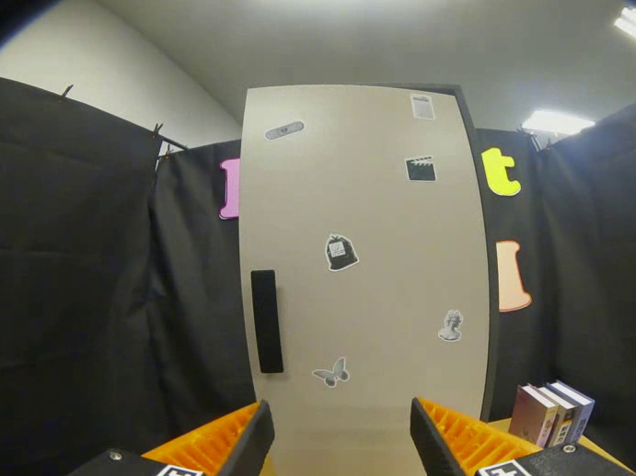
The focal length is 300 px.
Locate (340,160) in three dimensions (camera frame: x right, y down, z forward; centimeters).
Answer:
(2.3, -10.1, 33.1)

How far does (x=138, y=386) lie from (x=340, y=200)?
1.042 meters

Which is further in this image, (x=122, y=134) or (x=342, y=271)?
(x=122, y=134)

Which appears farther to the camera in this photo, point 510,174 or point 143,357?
point 510,174

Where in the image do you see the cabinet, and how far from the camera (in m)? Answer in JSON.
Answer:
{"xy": [364, 293], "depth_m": 0.305}

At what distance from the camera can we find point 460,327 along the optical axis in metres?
0.303

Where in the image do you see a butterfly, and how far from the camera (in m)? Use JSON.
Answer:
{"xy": [332, 374], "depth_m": 0.286}

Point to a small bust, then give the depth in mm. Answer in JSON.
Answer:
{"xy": [452, 326], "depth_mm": 303}

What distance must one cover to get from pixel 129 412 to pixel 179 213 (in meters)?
0.903

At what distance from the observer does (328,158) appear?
331 mm

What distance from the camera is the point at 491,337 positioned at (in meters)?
0.303

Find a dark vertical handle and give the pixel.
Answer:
(266, 320)

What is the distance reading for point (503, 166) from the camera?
109.5cm

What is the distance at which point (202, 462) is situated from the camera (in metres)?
0.073

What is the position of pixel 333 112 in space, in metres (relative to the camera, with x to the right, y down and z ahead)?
(0.015, -0.178, 0.341)

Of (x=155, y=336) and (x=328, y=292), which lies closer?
(x=328, y=292)

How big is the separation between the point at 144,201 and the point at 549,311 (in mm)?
1714

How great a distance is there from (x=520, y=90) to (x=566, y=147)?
1.451m

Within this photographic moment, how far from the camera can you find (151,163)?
121.4 cm

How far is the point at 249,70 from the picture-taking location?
6.636 feet

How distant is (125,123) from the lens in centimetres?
107.6
